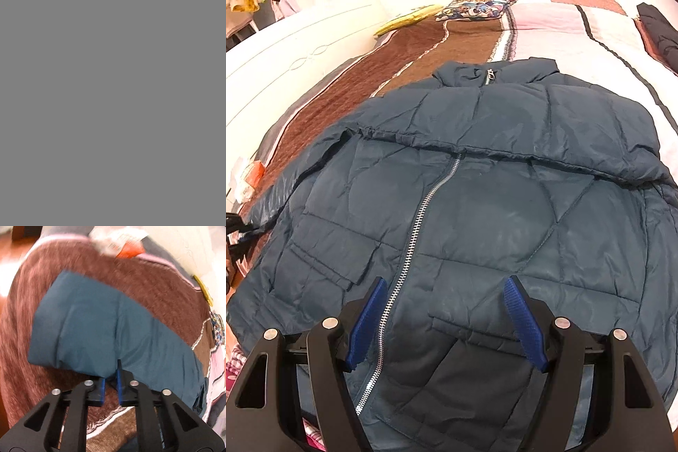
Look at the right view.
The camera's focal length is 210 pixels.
Depth of the spot at pixel (496, 307) from the viewer?
=> roughly 5.6 inches
Depth of the dark teal quilted jacket located at (481, 209) from the viewer?
=> roughly 7.1 inches
Depth of the spot at pixel (365, 273) from the viewer?
=> roughly 7.3 inches
Depth of the spot at pixel (344, 65) from the viewer?
=> roughly 27.2 inches
